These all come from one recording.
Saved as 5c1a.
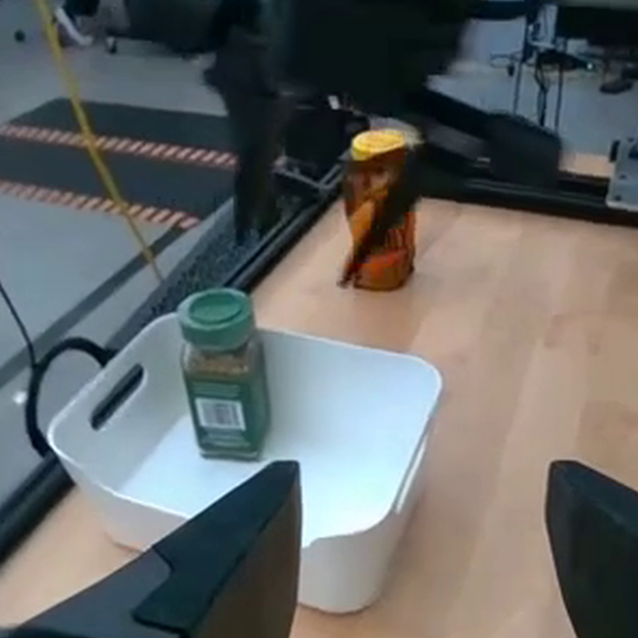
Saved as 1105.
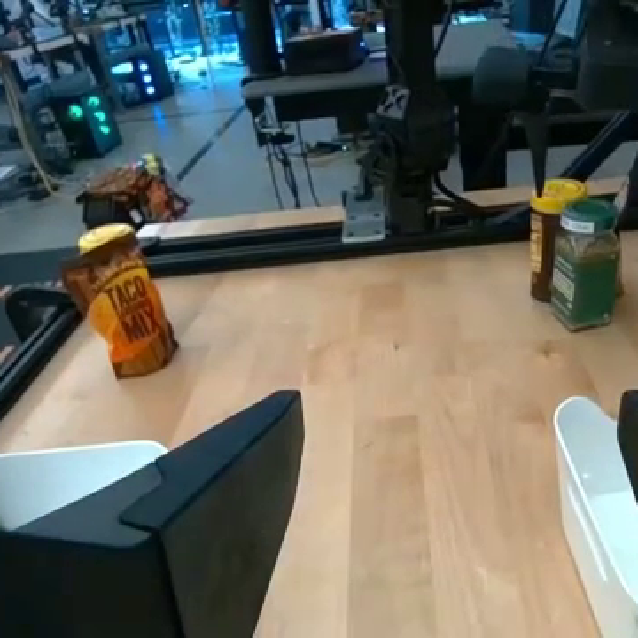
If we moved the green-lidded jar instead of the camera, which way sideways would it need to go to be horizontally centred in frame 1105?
left

